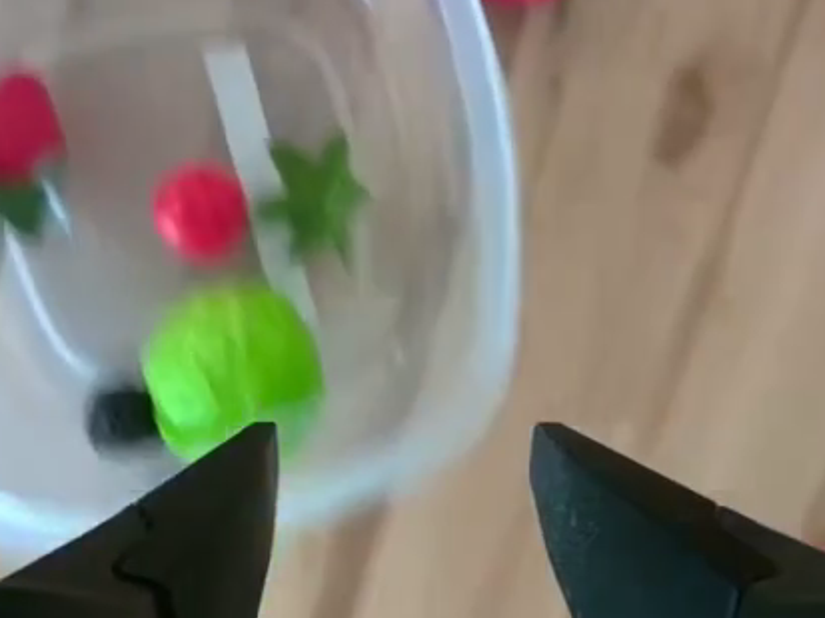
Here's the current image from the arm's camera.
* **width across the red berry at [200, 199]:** 2.6 cm
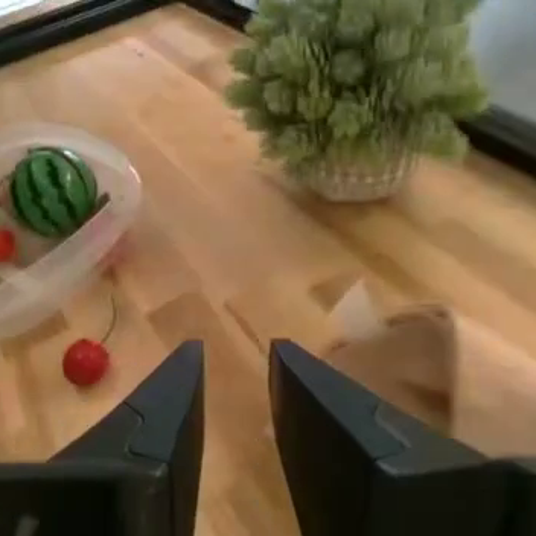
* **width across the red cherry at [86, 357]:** 2.6 cm
